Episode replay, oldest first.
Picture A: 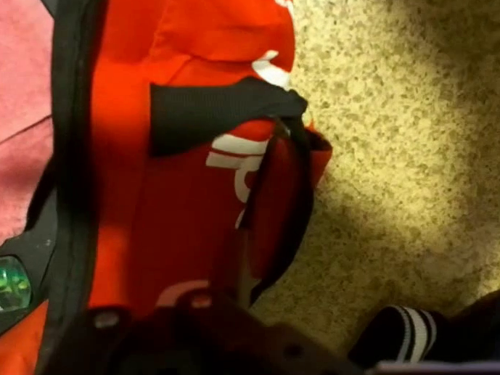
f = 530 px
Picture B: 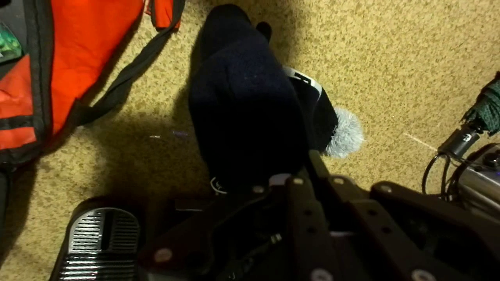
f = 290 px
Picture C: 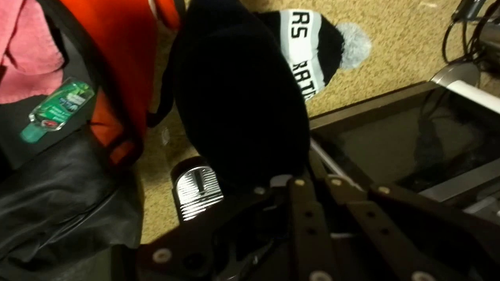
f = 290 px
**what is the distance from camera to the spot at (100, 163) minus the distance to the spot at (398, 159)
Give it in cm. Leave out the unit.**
-11.4

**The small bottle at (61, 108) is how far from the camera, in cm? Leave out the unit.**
39.8

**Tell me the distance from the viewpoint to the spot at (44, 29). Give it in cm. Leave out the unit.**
31.4

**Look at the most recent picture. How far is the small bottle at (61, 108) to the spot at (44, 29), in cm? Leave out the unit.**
11.8

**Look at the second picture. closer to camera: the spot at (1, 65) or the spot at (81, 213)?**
spot at (1, 65)

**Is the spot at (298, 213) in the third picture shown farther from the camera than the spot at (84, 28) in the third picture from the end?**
No

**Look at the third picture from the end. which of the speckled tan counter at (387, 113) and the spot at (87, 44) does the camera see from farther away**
speckled tan counter at (387, 113)

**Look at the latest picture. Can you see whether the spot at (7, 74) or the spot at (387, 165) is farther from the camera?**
spot at (387, 165)

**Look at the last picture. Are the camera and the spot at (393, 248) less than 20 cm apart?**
Yes

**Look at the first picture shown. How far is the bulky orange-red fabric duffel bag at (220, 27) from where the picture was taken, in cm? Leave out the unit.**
23.9

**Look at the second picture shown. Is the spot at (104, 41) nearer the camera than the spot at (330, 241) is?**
No

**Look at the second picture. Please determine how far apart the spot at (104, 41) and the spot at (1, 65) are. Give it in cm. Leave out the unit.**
12.6

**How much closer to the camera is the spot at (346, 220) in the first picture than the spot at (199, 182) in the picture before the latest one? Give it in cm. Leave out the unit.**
7.3

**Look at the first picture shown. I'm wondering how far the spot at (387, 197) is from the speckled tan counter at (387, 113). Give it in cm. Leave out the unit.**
6.2

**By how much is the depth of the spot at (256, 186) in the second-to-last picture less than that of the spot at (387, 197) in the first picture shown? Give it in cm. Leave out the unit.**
25.7

